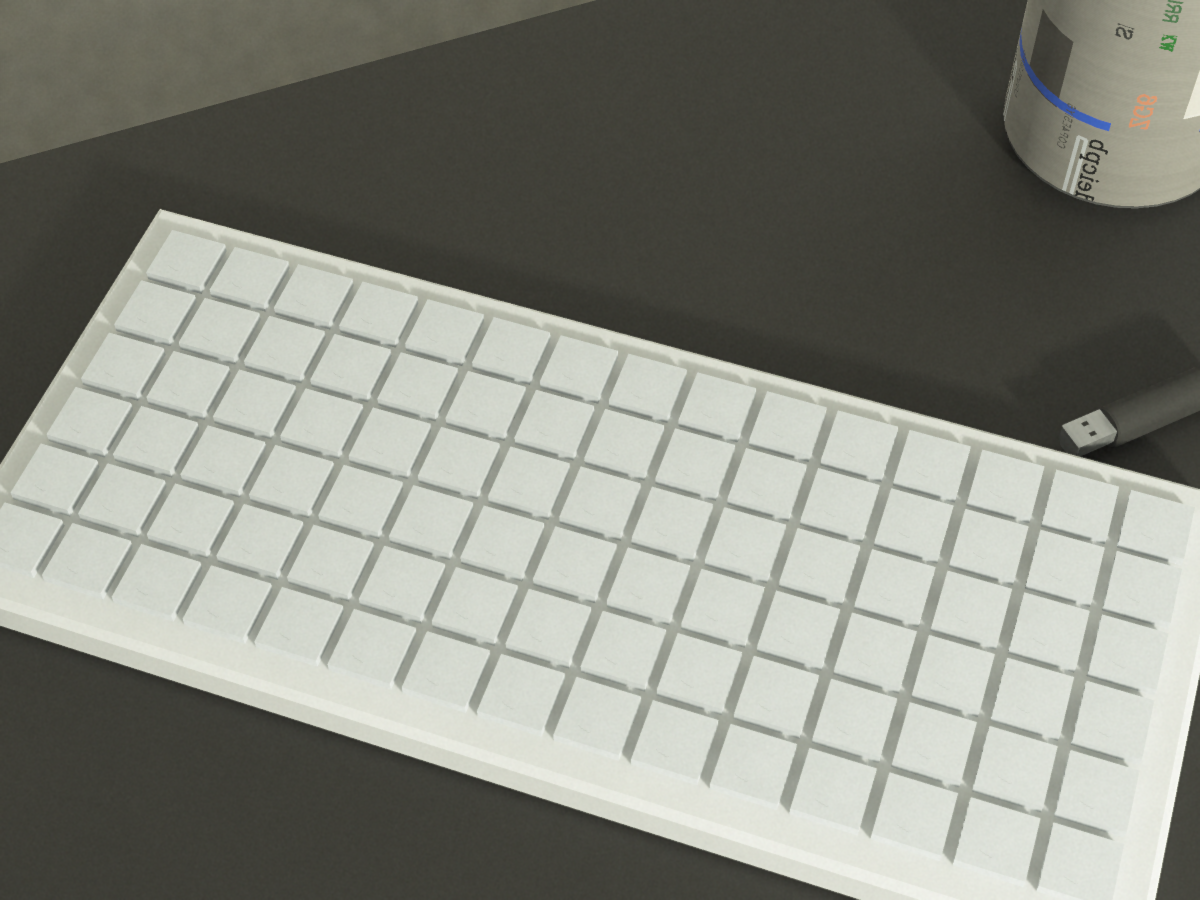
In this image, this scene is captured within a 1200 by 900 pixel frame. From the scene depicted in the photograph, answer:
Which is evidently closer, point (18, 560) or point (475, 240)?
point (18, 560)

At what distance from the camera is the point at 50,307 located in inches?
21.91

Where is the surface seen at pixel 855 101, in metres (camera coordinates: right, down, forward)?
(0.077, -0.105, 0.601)

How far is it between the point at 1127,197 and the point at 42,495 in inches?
12.16

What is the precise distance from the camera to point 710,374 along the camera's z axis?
525mm

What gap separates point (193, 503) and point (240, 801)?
7.7 centimetres

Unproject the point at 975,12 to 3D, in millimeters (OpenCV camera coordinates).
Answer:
(117, -137, 622)

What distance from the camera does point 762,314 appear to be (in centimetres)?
55.4

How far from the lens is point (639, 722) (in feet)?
1.532

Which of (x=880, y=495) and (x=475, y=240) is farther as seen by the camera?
(x=475, y=240)

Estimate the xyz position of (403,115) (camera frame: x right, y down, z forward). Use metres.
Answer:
(-0.059, -0.100, 0.598)

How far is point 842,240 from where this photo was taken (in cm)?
56.9

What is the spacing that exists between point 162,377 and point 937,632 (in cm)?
21.0

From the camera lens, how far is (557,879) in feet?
1.508

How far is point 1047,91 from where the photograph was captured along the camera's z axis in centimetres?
55.3

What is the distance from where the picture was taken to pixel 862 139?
59.2 centimetres

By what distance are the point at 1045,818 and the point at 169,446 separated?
23.4 centimetres

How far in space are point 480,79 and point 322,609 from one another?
0.652ft

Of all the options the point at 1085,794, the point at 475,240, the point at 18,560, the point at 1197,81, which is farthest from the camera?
the point at 475,240

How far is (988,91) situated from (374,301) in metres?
0.202

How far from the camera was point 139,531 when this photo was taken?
496 mm

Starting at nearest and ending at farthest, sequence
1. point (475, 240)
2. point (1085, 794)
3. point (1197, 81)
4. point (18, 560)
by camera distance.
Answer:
point (1085, 794)
point (18, 560)
point (1197, 81)
point (475, 240)

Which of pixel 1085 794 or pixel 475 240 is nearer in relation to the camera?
pixel 1085 794
